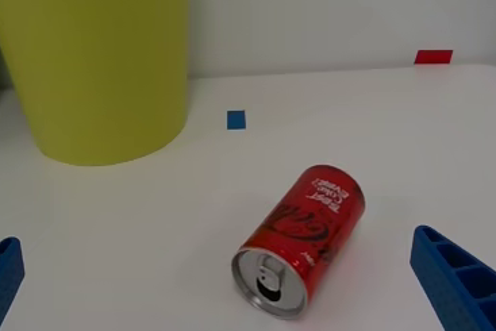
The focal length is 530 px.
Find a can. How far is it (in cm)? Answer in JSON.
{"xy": [288, 257], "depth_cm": 31.3}
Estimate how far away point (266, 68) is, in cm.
65.0
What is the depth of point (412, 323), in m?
0.324
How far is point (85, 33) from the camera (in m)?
0.420
